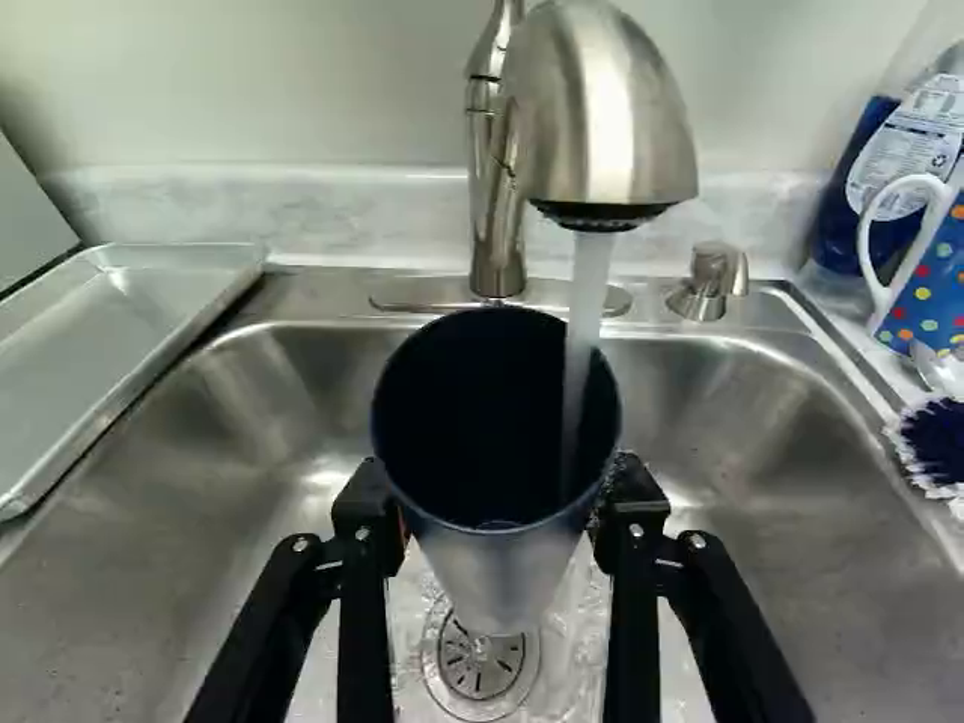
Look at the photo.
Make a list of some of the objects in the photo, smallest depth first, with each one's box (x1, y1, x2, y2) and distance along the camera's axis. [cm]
- metal faucet: [467, 0, 697, 298], 9.5 cm
- stainless steel sink: [0, 270, 964, 723], 25.1 cm
- metal faucet: [666, 241, 749, 321], 31.3 cm
- metal sink strainer: [422, 595, 539, 723], 32.7 cm

